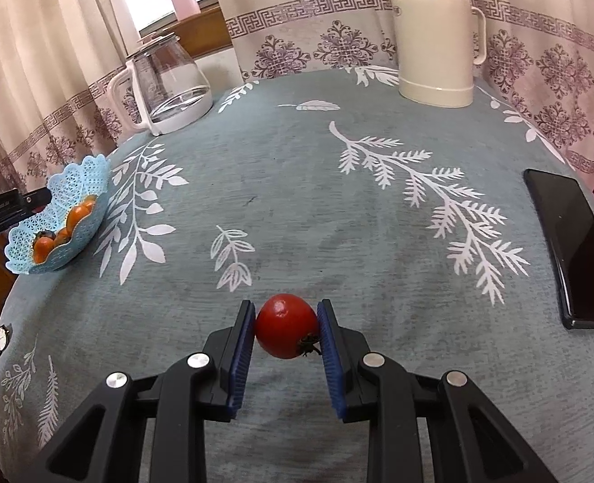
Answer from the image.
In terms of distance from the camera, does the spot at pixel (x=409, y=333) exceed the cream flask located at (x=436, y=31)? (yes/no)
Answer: no
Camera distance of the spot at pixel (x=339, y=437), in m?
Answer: The camera is 0.109 m from the spot at pixel (x=339, y=437).
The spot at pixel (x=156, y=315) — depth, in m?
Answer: Somewhere near 0.186 m.
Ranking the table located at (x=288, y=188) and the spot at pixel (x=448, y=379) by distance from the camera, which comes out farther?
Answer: Probably the table located at (x=288, y=188).
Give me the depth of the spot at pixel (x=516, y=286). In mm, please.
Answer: Maybe 139 mm.
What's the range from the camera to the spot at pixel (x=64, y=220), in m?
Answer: Maybe 0.323 m.
